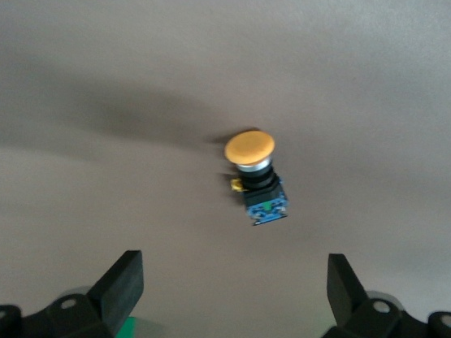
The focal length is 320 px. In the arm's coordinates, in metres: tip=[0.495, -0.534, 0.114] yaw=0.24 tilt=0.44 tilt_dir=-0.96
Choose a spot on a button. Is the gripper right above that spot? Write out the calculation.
Button: at (254, 177)
Spot straight below the gripper: (218, 158)
Offset right in the picture ~ 0.026 m
Offset up in the picture ~ -0.006 m
Picture right, in the arm's axes = (cos(yaw), sin(yaw)) = (cos(0.24), sin(0.24)) = (0.971, 0.238)
Picture up, in the arm's axes = (-sin(yaw), cos(yaw)) = (-0.238, 0.971)
Move = offset right * picture right + offset up * picture up = 0.026 * (0.971, 0.238) + (-0.006) * (-0.238, 0.971) = (0.027, 0.000) m
New position = tip + move = (0.495, -0.534) + (0.027, 0.000) = (0.522, -0.534) m
Distance to move = sqrt(0.027**2 + 0.000**2) = 0.027 m
Lined up (within 0.02 m)? 0.027 >= 0.02, so no
